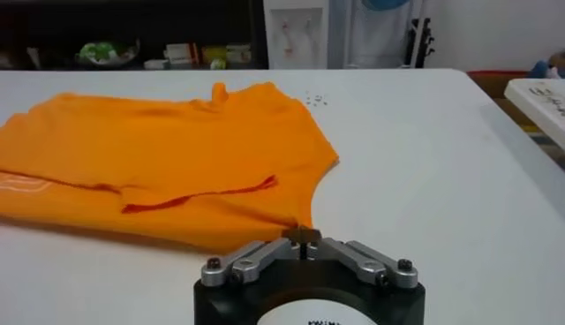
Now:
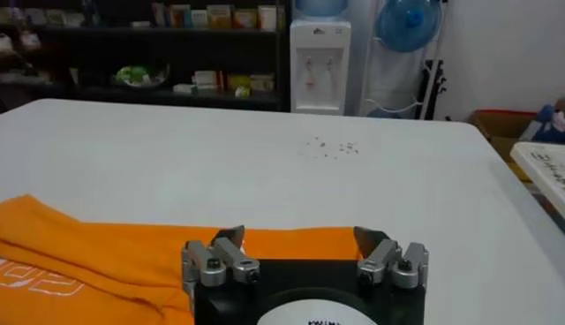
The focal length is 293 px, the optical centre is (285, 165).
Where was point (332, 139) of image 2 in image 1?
[299, 92]
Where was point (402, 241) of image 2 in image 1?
[374, 197]
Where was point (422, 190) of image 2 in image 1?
[401, 139]
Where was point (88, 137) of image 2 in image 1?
[15, 106]
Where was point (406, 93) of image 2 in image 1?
[392, 57]
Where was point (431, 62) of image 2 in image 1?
[417, 20]
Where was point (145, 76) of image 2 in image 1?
[111, 52]
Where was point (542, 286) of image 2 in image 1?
[548, 239]
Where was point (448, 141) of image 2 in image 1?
[432, 88]
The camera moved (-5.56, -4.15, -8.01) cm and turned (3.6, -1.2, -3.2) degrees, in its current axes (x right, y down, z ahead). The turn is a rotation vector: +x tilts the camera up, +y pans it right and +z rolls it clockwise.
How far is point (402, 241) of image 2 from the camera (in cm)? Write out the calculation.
Same point in image 1: (374, 197)
Lens distortion: small
With the camera's turn undone = (374, 197) rotated by (-3.6, 1.2, 3.2) degrees = (379, 221)
Parallax in x = 379 - 402 = -23 px
Pixels from centre = 379 - 285 = 94 px
Depth = (focal length * move right - pixels from centre * move ahead) / parallax = (293 * (-5.56) - 94 * (-8.01)) / (-23) = (-1629.08 - (-752.94)) / (-23) = -876.14 / (-23) = 38.1 cm
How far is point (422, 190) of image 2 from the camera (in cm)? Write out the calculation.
Same point in image 1: (401, 139)
Lens distortion: small
With the camera's turn undone = (401, 139) rotated by (-3.6, 1.2, 3.2) degrees = (409, 164)
Parallax in y = 164 - 190 = -26 px
Pixels from centre = 164 - 165 = -1 px
Depth = (focal length * move down - pixels from centre * move ahead) / parallax = (293 * (-4.15) - (-1) * (-8.01)) / (-26) = (-1215.95 - 8.01) / (-26) = -1223.96 / (-26) = 47.1 cm
